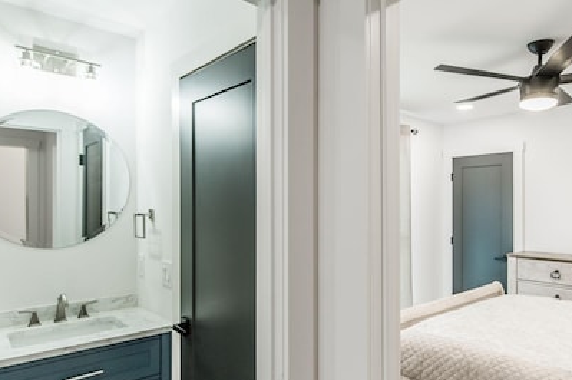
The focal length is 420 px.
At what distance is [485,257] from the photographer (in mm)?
4547

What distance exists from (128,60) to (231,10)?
118cm

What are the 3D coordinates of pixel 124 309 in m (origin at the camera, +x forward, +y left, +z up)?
(2.55, 0.94, -0.71)

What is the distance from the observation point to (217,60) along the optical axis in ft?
5.84

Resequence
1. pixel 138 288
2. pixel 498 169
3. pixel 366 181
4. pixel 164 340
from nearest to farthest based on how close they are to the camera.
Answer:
pixel 366 181
pixel 164 340
pixel 138 288
pixel 498 169

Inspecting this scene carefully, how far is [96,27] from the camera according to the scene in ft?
8.39

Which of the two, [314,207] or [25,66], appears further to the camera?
[25,66]

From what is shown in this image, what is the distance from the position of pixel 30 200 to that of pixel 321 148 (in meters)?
1.78

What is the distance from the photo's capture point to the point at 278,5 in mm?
1233

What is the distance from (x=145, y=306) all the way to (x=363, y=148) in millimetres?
1912

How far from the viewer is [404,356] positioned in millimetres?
2191

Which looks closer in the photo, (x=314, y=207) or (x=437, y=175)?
(x=314, y=207)

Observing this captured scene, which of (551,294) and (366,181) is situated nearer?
(366,181)

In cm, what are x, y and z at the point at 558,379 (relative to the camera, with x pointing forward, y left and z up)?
(163, -116, -80)

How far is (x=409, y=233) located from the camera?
443 centimetres

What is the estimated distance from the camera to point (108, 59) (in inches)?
102

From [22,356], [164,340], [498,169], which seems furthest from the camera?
[498,169]

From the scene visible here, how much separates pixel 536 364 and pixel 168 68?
2301 mm

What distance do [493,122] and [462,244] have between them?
4.76 ft

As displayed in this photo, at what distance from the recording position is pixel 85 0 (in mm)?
2314

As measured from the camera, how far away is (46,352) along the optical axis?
1.79 meters

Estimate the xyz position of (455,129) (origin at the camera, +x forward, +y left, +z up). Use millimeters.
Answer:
(4923, -2058, 723)

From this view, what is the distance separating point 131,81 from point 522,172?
3.85 meters
